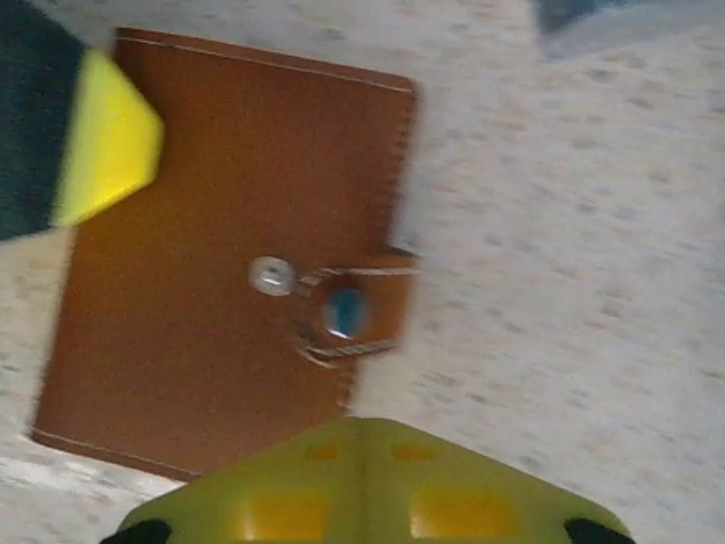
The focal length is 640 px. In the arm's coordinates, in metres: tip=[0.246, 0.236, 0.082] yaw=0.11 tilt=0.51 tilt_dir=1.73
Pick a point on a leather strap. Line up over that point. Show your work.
Leather strap: pixel (382, 276)
Where the gripper would land: (371, 362)
Error right in the picture ≈ 0.003 m
Error up in the picture ≈ 0.022 m
Picture right, in the arm's axes = (cos(yaw), sin(yaw)) = (cos(0.11), sin(0.11)) = (0.994, 0.110)
Picture up, in the arm's axes = (-sin(yaw), cos(yaw)) = (-0.110, 0.994)
Move = error right * picture right + error up * picture up = 0.003 * (0.994, 0.110) + 0.022 * (-0.110, 0.994) = (0.001, 0.022) m
Goal = tip + move = (0.246, 0.236) + (0.001, 0.022) = (0.247, 0.258) m
Distance to move = sqrt(0.001^2 + 0.022^2) = 0.022 m
Lined up to begin with (within 0.02 m)? 0.022 >= 0.02, so no
